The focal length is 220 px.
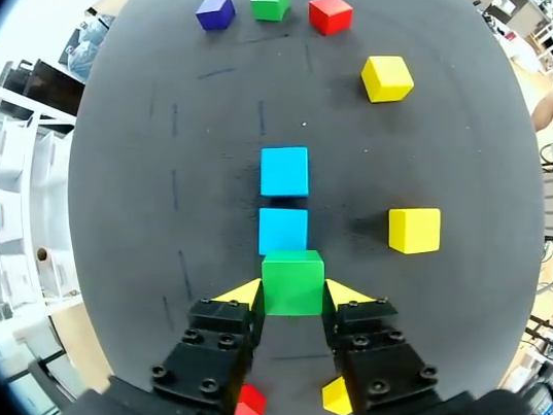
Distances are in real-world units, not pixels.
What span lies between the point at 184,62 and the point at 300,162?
17.6 centimetres

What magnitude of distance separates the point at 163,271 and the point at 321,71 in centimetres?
23.1

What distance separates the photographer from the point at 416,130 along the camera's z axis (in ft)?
0.488

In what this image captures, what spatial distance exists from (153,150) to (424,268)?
268 millimetres

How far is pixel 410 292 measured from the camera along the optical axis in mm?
149

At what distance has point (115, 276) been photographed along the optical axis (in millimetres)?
188

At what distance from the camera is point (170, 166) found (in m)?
0.177

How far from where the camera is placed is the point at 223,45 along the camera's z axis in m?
0.172

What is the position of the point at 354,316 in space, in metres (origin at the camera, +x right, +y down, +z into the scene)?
(0.028, 0.041, 0.069)

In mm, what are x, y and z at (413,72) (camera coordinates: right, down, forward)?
(130, -130, 148)

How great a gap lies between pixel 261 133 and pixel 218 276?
12.2cm

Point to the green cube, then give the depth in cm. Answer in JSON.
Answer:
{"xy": [292, 280], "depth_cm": 9.8}

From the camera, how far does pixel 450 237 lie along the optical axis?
0.144 m

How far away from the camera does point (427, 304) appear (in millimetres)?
146

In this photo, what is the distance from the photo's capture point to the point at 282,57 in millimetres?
164

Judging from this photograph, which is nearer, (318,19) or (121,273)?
(318,19)

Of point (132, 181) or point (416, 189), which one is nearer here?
point (416, 189)

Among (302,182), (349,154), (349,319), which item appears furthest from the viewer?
(349,154)
